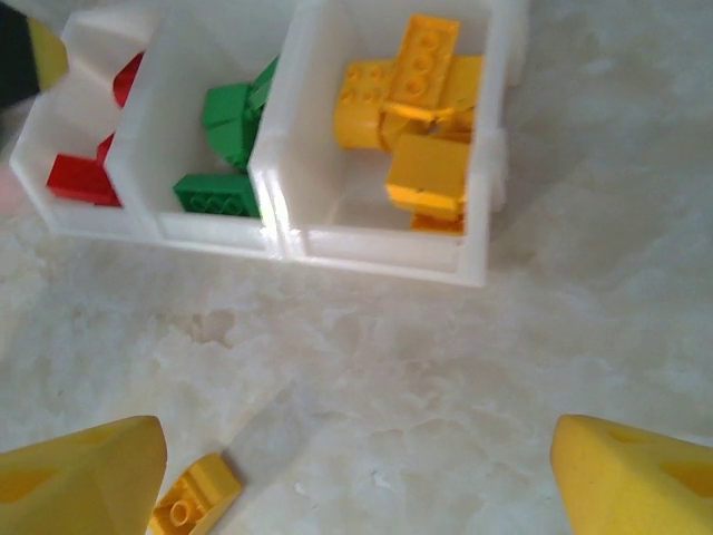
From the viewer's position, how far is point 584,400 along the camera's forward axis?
0.735 ft

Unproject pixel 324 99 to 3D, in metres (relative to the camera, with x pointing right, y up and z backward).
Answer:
(-0.019, 0.104, -0.264)

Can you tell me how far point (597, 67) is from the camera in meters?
0.269

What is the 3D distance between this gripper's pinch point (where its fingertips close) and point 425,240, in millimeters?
152

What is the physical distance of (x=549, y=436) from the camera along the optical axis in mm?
225

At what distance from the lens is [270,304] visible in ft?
1.014

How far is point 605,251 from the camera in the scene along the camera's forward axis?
24.0cm

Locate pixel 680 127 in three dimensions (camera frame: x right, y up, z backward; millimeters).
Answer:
(181, 81, -243)

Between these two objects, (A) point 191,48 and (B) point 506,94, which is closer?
(B) point 506,94

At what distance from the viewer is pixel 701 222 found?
0.227m

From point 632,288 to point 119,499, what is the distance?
24.4 cm

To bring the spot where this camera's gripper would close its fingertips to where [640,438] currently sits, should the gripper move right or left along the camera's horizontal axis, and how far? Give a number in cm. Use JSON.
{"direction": "right", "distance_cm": 5.1}

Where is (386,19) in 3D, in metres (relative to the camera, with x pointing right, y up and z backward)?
(0.019, 0.164, -0.282)

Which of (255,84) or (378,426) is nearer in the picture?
(378,426)

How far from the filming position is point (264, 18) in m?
0.310

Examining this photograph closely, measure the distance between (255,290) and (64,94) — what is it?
23.6 cm

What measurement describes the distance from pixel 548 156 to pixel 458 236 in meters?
0.092

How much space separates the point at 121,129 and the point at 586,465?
32.4 centimetres

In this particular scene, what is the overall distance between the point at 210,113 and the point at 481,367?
0.874 ft

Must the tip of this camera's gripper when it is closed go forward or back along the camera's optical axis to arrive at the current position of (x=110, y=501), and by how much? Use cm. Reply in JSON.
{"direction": "back", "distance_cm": 1.9}

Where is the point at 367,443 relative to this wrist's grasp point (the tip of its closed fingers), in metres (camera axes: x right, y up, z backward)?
(0.005, -0.066, -0.165)

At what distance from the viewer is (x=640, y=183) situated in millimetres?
243

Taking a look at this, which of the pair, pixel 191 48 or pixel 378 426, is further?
pixel 191 48

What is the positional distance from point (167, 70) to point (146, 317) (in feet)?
0.608

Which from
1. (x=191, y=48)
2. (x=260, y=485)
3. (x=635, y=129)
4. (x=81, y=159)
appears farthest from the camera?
(x=81, y=159)

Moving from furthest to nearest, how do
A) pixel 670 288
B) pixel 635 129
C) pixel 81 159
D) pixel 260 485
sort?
1. pixel 81 159
2. pixel 260 485
3. pixel 635 129
4. pixel 670 288

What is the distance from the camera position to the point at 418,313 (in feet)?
0.882
